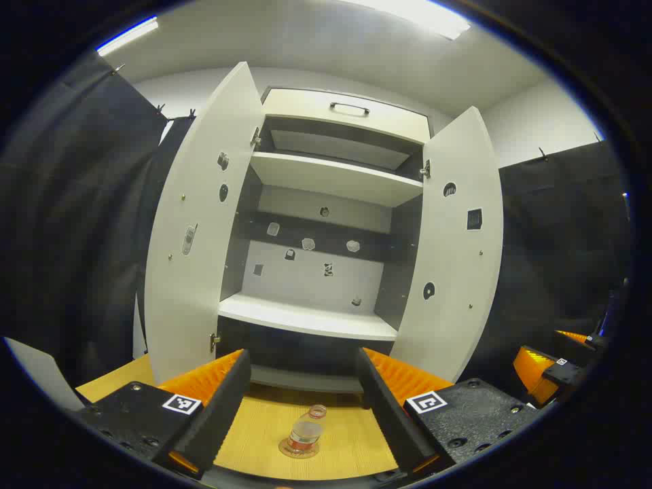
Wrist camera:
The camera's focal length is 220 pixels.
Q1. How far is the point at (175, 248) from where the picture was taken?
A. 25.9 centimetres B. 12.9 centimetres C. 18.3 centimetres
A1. A.

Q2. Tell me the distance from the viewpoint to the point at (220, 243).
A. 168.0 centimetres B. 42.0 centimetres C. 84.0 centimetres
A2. B.

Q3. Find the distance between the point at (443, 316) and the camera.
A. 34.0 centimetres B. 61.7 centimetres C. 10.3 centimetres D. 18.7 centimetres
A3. A.

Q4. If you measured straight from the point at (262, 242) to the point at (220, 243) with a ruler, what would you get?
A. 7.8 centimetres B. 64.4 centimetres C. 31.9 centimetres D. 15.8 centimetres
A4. C.

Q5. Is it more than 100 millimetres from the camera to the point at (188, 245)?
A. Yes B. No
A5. A.

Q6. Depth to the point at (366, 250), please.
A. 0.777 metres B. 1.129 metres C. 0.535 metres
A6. A.

